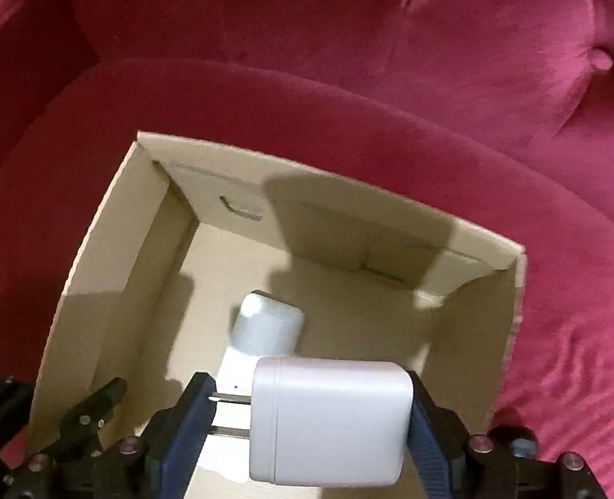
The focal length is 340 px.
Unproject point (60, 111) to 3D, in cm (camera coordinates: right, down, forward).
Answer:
(-33.9, -20.4, 35.0)

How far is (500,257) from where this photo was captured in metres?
0.147

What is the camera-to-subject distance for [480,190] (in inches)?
11.10

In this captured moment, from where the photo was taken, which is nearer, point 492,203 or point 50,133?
point 492,203

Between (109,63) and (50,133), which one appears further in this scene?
(109,63)

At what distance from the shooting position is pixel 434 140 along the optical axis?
0.307 metres

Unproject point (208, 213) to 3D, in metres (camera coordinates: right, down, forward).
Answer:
(-0.073, -0.028, 0.245)

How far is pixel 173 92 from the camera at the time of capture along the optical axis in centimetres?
34.2

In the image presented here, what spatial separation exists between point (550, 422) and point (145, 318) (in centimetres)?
34.5

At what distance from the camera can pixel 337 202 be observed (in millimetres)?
164

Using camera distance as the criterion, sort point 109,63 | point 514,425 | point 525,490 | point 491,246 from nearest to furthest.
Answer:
1. point 525,490
2. point 491,246
3. point 514,425
4. point 109,63

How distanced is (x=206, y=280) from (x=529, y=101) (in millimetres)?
331

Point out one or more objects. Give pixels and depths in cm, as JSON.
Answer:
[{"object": "white plastic wall charger block", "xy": [329, 422], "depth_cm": 9.2}]

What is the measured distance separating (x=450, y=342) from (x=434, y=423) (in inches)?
5.09

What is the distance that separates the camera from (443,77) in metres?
0.273

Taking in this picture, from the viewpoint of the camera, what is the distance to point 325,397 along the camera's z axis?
0.094m

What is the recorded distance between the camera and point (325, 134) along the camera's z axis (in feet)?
1.013

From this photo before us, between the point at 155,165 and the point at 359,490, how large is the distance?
0.261 m
